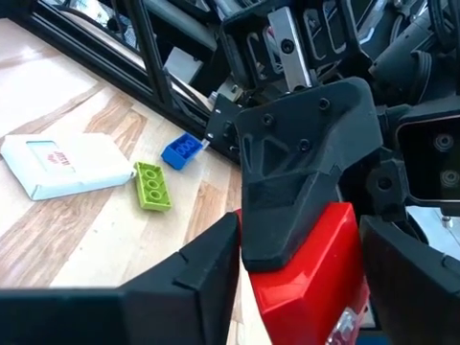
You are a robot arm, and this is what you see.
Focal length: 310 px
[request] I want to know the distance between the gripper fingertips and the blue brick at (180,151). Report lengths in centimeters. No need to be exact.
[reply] ~34 cm
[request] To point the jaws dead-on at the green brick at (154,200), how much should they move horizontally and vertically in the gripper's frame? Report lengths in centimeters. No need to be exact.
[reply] left by 14 cm; down by 9 cm
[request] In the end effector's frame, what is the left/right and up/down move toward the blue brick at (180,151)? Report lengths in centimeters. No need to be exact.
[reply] left by 13 cm; down by 6 cm
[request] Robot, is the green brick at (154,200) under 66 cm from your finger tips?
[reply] yes
